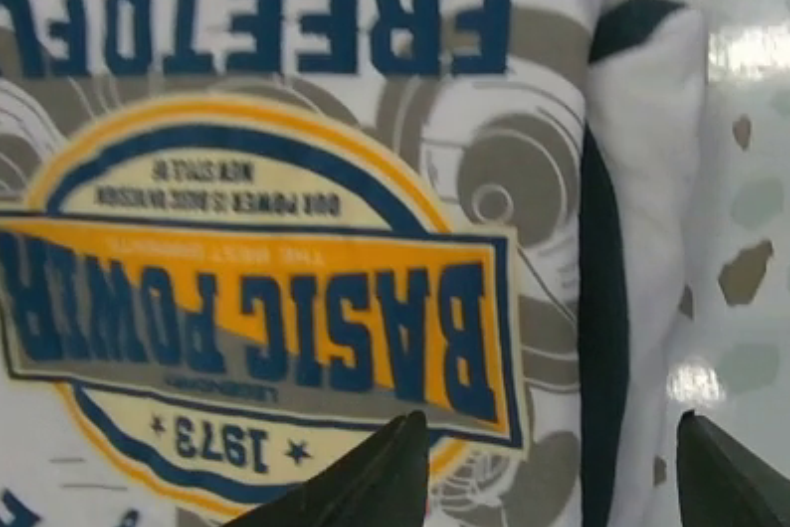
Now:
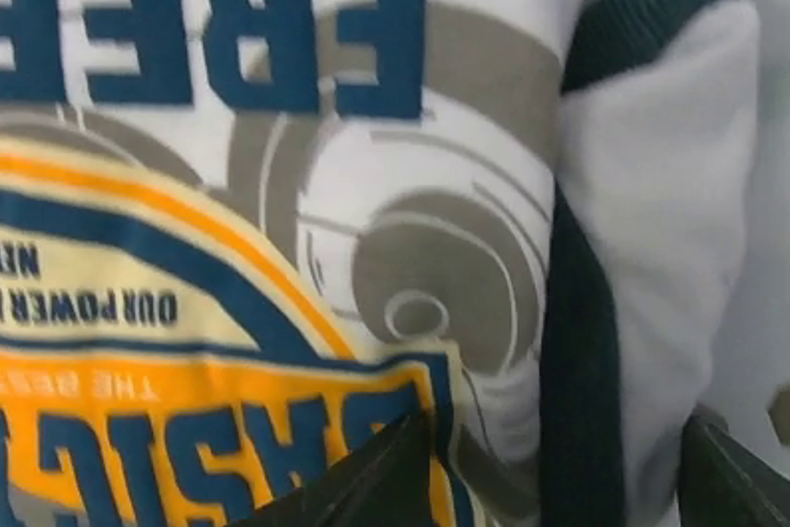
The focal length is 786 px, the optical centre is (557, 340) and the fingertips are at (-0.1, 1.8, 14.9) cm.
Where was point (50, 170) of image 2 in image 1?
[265, 114]
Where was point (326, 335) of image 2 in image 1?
[433, 220]
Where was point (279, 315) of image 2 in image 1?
[403, 207]
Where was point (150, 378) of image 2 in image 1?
[319, 250]
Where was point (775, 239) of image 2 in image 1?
[718, 161]
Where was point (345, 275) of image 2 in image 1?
[452, 173]
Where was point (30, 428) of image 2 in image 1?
[235, 286]
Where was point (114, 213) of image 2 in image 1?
[302, 143]
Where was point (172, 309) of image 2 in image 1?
[336, 204]
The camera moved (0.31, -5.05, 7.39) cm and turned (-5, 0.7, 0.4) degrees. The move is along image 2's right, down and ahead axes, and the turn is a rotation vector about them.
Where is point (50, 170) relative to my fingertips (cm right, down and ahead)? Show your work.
Match in image 1: (265, 114)
Lens distortion: small
With the camera's turn undone = (265, 114) rotated by (5, -0.7, -0.4) degrees = (243, 39)
Shift in x = 243 - 50 = 193 px
Pixels from centre = 243 - 557 = -314 px
Depth = (focal length * move right - pixels from centre * move ahead) / shift = (786 * 0.31 - (-314) * 7.39) / 193 = (243.66 - (-2320.46)) / 193 = 2564.12 / 193 = 13.3 cm
Right of the camera = (x - centre x) * depth / focal length = (50 - 557) * 13.3 / 786 = -8.6 cm
Down from the camera = (y - centre y) * depth / focal length = (170 - 340) * 13.3 / 786 = -2.9 cm
From the fingertips = (right, down, depth) - fingertips = (-8.6, -2.9, 13.3) - (-0.1, 1.8, 14.9) = (-8.5, -4.7, -1.6) cm
Between the fingers? no
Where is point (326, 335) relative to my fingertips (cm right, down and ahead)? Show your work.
Match in image 1: (433, 220)
Lens distortion: small
With the camera's turn undone = (433, 220) rotated by (5, -0.7, -0.4) degrees = (420, 149)
Shift in y = 149 - 335 = -186 px
Pixels from centre = 149 - 340 = -191 px
Depth = (focal length * move down - pixels from centre * move ahead) / shift = (786 * (-5.05) - (-191) * 7.39) / (-186) = (-3969.3 - (-1411.49)) / (-186) = -2557.81 / (-186) = 13.8 cm
Right of the camera = (x - centre x) * depth / focal length = (326 - 557) * 13.8 / 786 = -4.1 cm
Down from the camera = (y - centre y) * depth / focal length = (335 - 340) * 13.8 / 786 = -0.1 cm
From the fingertips = (right, down, depth) - fingertips = (-4.1, -0.1, 13.8) - (-0.1, 1.8, 14.9) = (-4.0, -1.9, -1.1) cm
Between the fingers? no
